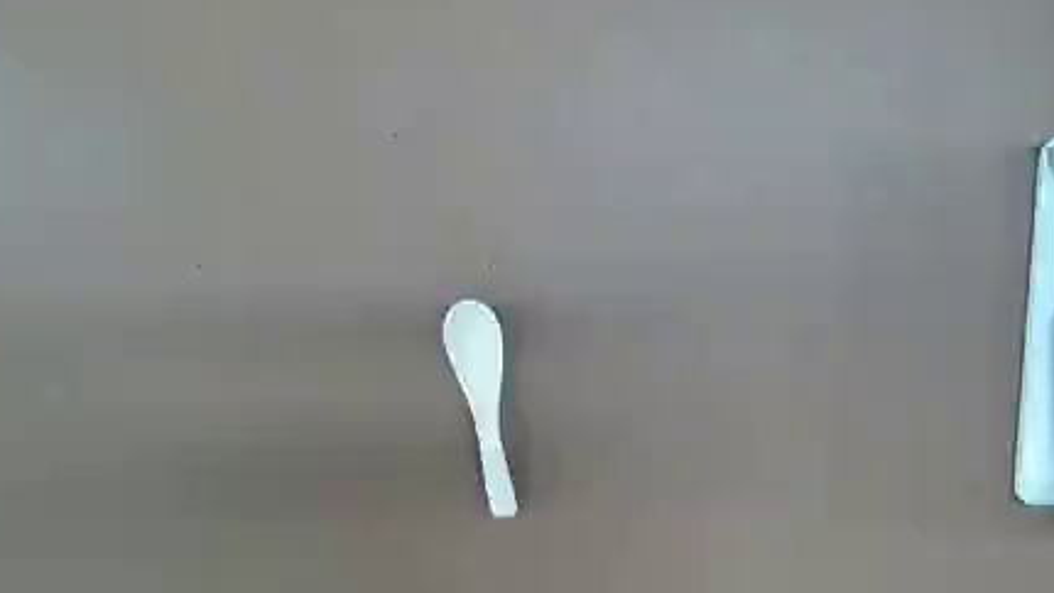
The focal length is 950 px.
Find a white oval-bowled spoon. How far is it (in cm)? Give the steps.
Pixel: (471, 334)
Edges: (465, 299), (508, 516)
Apparent span = √((508 − 465)² + (516 − 299)²) = 221 px
Actual span ≈ 14.5 cm
Depth = focal length × actual span / apparent span = 950 × 14.5 / 221 = 62.3 cm
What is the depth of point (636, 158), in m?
0.60
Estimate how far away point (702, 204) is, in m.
0.60
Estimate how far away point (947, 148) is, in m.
0.60
